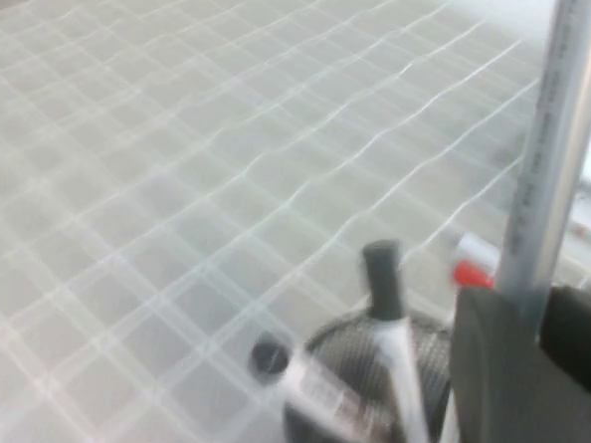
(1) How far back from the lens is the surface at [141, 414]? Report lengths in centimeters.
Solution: 32.7 centimeters
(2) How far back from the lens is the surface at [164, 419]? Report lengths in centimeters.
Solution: 32.5 centimeters
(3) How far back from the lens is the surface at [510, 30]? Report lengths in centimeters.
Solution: 62.2 centimeters
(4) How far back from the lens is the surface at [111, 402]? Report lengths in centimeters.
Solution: 33.3 centimeters
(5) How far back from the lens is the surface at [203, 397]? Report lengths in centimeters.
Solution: 33.5 centimeters
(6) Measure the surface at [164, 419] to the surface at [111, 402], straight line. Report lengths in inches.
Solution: 1.3 inches
